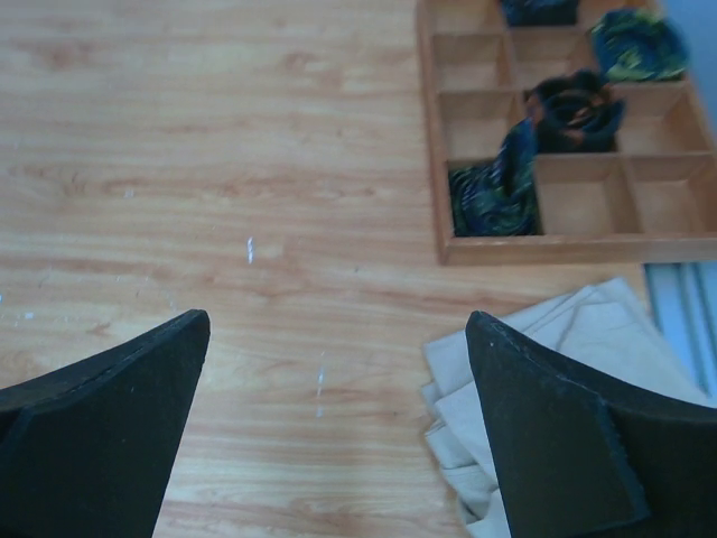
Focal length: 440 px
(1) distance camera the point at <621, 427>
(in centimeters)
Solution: Approx. 6.6 centimeters
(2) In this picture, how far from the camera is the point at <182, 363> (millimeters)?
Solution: Approx. 129 millimeters
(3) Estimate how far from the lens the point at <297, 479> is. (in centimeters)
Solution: Approx. 35.1 centimeters
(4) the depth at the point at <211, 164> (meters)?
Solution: Approx. 0.478 meters
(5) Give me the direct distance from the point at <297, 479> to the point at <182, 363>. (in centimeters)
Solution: Approx. 26.4 centimeters
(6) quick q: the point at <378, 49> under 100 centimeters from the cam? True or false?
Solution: True
